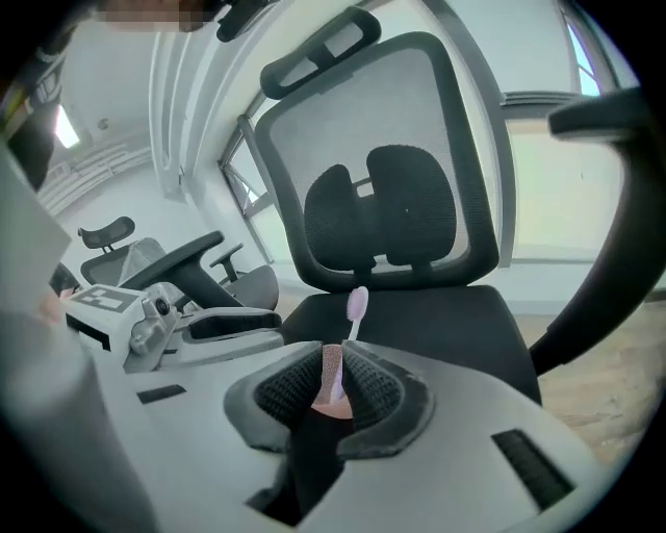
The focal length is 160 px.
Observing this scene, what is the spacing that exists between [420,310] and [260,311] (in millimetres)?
299

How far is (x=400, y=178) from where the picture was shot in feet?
0.819

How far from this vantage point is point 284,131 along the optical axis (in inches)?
13.49

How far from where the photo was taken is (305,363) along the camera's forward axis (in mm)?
78

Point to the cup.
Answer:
[331, 375]

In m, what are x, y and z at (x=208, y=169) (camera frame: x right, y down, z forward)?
(-1.646, -1.254, 1.591)

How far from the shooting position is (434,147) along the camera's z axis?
0.204 metres

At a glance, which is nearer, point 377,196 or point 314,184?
point 377,196

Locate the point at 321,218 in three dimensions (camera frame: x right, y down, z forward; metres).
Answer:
(-0.025, -0.104, 0.354)

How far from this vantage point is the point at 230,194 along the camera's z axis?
72.51 inches

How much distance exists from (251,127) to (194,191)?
1595 millimetres

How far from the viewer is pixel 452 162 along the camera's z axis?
19.8 centimetres

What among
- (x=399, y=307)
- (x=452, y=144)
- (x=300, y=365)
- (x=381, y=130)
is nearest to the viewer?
(x=300, y=365)

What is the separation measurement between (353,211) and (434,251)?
182 millimetres

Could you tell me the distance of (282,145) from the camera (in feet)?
1.166

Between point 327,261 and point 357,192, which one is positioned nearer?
point 357,192

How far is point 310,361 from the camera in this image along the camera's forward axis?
0.083 m

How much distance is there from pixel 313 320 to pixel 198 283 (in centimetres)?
26.5
